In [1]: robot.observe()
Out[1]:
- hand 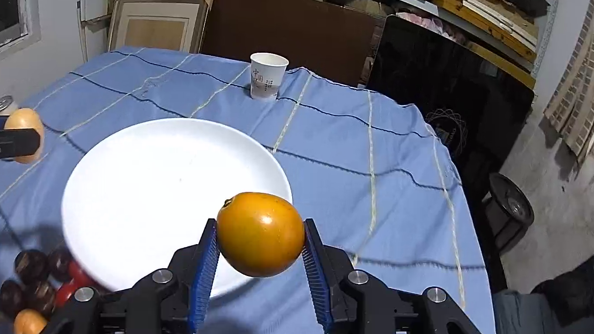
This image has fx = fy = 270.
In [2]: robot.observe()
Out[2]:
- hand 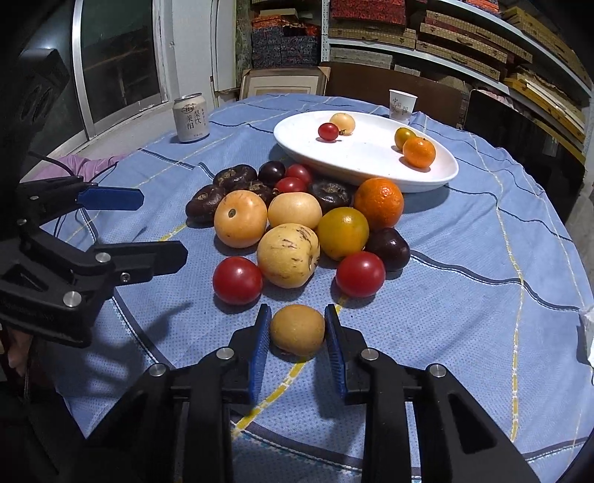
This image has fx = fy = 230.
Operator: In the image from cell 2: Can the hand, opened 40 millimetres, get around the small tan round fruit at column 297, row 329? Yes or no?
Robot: yes
